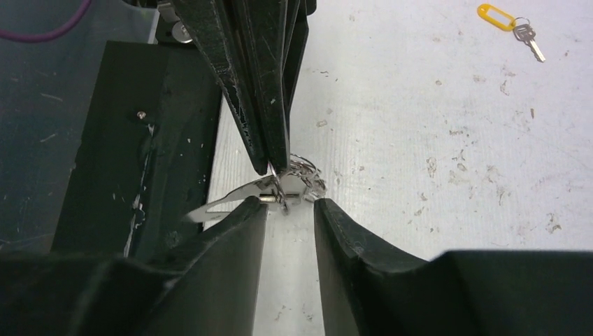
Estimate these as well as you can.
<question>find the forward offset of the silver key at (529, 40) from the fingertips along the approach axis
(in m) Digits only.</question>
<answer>0.269</answer>
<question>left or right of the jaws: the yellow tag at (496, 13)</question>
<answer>right</answer>
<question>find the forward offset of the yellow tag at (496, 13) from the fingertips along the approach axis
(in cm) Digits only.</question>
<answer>30.4</answer>
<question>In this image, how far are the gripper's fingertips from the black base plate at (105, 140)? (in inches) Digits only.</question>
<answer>10.0</answer>
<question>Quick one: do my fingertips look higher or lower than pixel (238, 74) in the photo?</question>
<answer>Lower</answer>
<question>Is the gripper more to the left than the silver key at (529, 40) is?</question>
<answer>Yes</answer>
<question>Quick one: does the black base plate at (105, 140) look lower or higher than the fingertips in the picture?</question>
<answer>Higher</answer>
